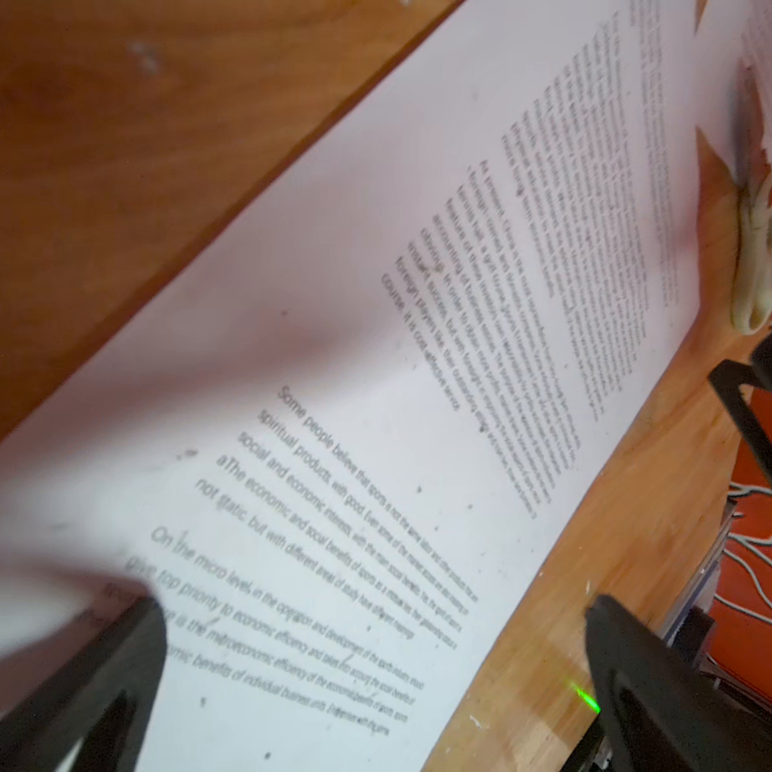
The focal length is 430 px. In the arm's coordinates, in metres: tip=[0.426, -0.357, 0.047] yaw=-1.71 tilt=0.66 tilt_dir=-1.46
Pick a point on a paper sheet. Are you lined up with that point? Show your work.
Paper sheet: pixel (320, 454)
Going straight down, the gripper lands at: (303, 554)
Gap right in the picture ≈ 0.005 m
Gap up in the picture ≈ 0.026 m
Picture right, in the arm's axes = (cos(yaw), sin(yaw)) = (cos(-1.71), sin(-1.71)) = (-0.139, -0.990)
Picture up, in the arm's axes = (-sin(yaw), cos(yaw)) = (0.990, -0.139)
Move = gap right × picture right + gap up × picture up = 0.005 × (-0.139, -0.990) + 0.026 × (0.990, -0.139) = (0.025, -0.009) m
New position = tip + move = (0.426, -0.357) + (0.025, -0.009) = (0.451, -0.366) m
Distance to move = √(0.025² + (-0.009)²) = 0.027 m
Lined up (within 0.02 m)? 0.027 ≥ 0.02, so no
